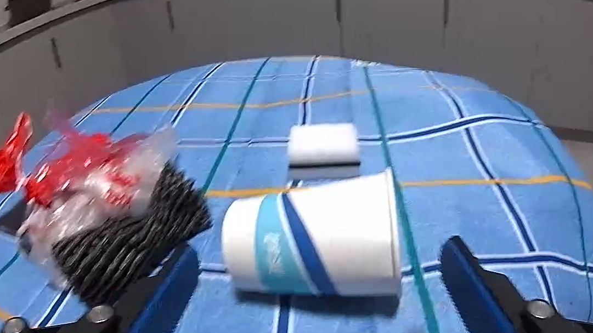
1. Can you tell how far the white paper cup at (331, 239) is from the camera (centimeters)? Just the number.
14.6
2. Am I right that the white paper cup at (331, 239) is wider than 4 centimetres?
Yes.
